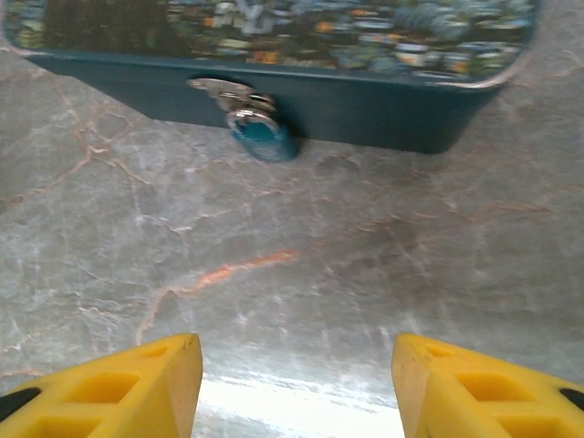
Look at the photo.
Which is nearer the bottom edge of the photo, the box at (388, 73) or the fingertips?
the fingertips

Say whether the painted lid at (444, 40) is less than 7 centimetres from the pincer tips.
nope

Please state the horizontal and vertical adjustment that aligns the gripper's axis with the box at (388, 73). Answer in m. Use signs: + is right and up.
[0.024, 0.065]

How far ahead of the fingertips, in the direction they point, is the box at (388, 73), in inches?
1.3

